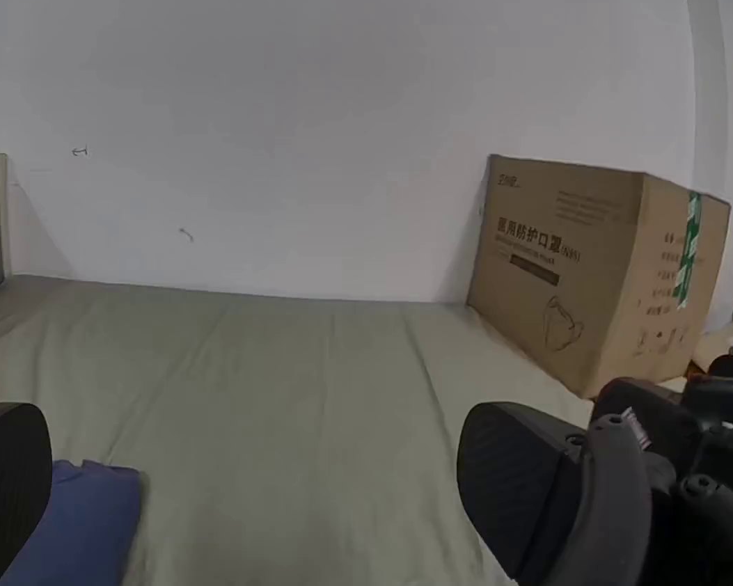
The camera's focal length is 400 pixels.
Is the spot at (230, 266) less than 2.4 metres out from the lens?
=> yes
Please tell me the depth of the spot at (80, 531) as seen from the camera. Measure in m.
=> It's 0.315 metres away.
is the spot at (66, 491) nearer to camera compared to the spot at (122, 186)
=> yes
